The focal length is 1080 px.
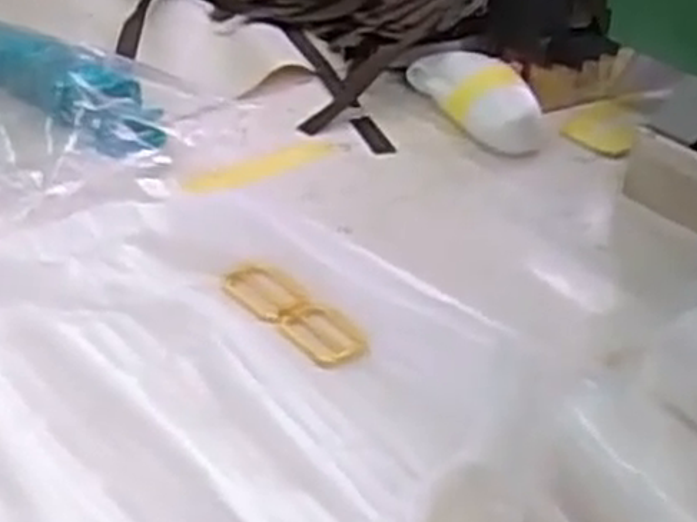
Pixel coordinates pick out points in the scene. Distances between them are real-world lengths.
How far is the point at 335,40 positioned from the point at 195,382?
0.418 m

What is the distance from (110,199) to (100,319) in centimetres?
9.8

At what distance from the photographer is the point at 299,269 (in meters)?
0.587

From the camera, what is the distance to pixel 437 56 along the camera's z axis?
2.594ft

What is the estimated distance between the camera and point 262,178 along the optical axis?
697 millimetres

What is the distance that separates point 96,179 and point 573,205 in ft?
0.976

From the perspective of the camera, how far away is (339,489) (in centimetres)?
46.4

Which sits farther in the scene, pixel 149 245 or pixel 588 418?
pixel 149 245

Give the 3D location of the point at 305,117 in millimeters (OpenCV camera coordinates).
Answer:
(-30, -102, 771)

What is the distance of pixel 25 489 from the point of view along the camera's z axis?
459 mm

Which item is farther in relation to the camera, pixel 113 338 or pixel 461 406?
pixel 113 338

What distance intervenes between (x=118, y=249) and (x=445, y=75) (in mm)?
303

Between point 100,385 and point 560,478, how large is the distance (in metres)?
0.221

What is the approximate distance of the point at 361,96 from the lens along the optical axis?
78.7 centimetres

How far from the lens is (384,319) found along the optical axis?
54.4 cm

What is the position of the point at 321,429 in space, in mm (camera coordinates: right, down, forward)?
(-12, 77, 494)

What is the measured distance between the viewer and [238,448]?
485 mm

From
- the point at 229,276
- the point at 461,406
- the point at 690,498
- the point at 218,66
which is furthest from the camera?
the point at 218,66

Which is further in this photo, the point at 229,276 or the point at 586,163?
the point at 586,163

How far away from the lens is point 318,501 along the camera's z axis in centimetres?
45.8

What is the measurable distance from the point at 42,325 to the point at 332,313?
0.475 feet

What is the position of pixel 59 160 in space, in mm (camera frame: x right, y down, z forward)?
(-169, -59, 642)

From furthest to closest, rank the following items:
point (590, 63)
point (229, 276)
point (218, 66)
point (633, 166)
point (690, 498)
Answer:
point (218, 66), point (590, 63), point (633, 166), point (229, 276), point (690, 498)
